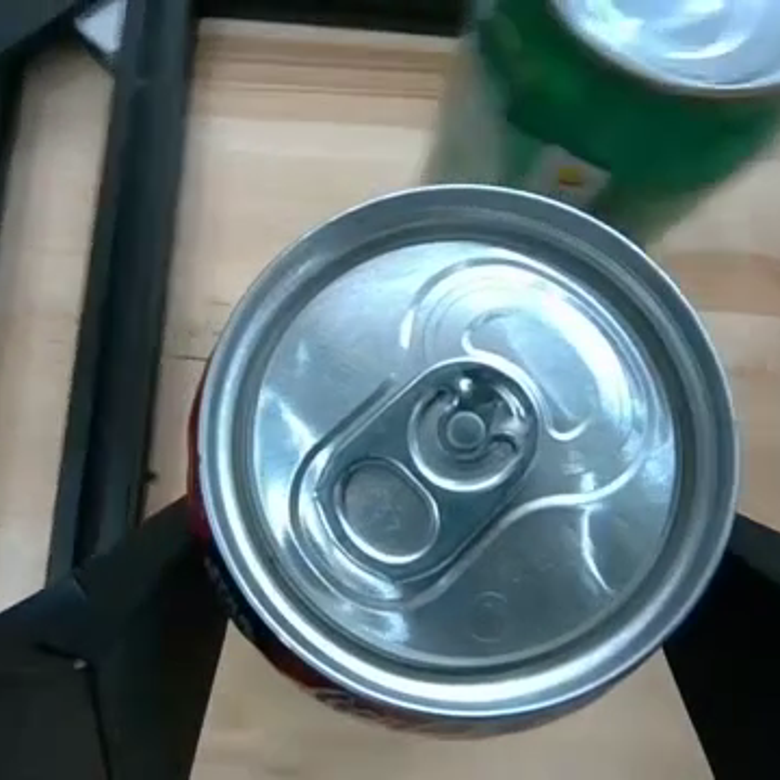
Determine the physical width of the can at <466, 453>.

6.1 centimeters.

